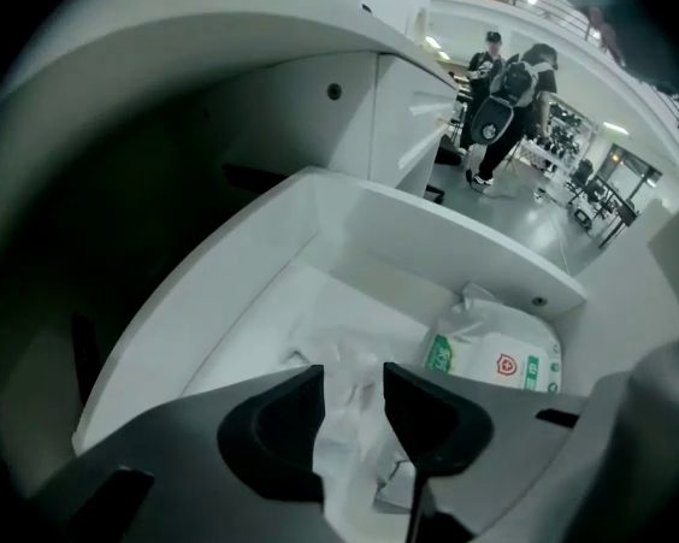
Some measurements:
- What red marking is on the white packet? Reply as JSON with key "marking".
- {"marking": "a shield-shaped emblem"}
- What's the camera's distance to the drawer floor at (258, 338)?
- approx. 153 mm
- Need the farther of pixel (485, 187) and the point at (331, 348) from the camera.
- pixel (485, 187)
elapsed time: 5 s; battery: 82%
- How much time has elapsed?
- 5 s
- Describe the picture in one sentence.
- A gripper with two black fingers is over an open white drawer holding a white packet and some clear crumpled plastic, with people standing in a bright room behind.
- What distance is there between the point at (331, 348) and pixel (447, 196)?
- approx. 1579 mm
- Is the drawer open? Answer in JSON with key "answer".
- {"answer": "yes"}
- Which has the larger depth value, pixel (285, 396) or the tissue packet at (496, 358)?
- the tissue packet at (496, 358)
